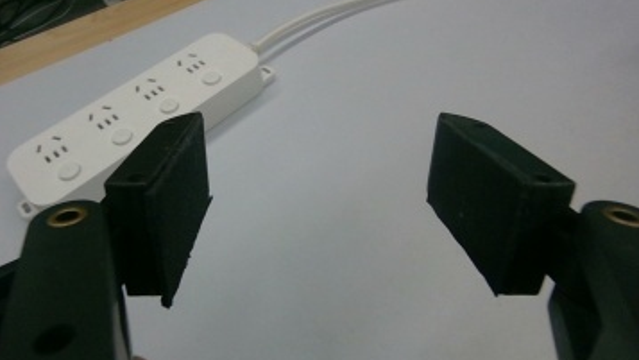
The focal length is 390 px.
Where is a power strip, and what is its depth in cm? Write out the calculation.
Location: (212, 77)
Opposite edges: (23, 194), (257, 54)
Apparent span = sqrt((257 - 23)^2 + (194 - 54)^2) = 273 px
Physical span ≈ 20.0 cm
Distance from the camera = focal length * physical span / apparent span = 390 * 20.0 / 273 = 28.6 cm
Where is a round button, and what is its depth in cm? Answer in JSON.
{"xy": [68, 171], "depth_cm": 26.4}
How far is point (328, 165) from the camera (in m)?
0.300
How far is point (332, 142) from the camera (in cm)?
31.4
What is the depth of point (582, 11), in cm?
40.2
